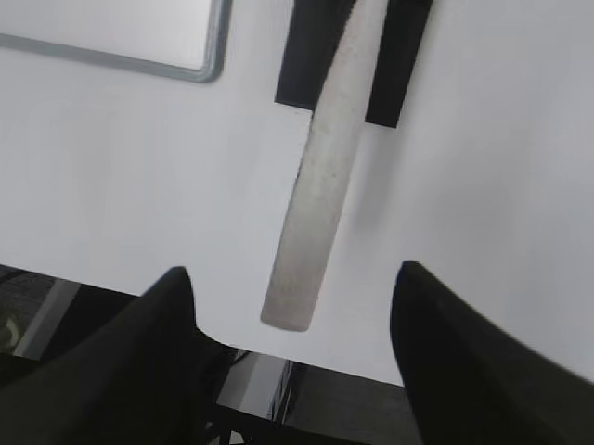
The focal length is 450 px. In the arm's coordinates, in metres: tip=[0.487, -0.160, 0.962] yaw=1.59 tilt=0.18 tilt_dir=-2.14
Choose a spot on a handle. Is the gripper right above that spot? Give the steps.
Handle: at (325, 176)
Going straight down, the gripper lands at: (308, 244)
Error right in the image ~ 0.005 m
Error up in the image ~ 0.023 m
Image right, in the arm's axes = (cos(yaw), sin(yaw)) = (cos(1.59), sin(1.59)) = (-0.019, 1.000)
Image up, in the arm's axes = (-sin(yaw), cos(yaw)) = (-1.000, -0.019)
Move = error right * image right + error up * image up = 0.005 * (-0.019, 1.000) + 0.023 * (-1.000, -0.019) = (-0.023, 0.005) m
Goal = tip + move = (0.487, -0.160) + (-0.023, 0.005) = (0.464, -0.155) m
Length of the move = sqrt((-0.023)**2 + 0.005**2) = 0.024 m
Lined up (within 0.02 m)? 0.024 >= 0.02, so no
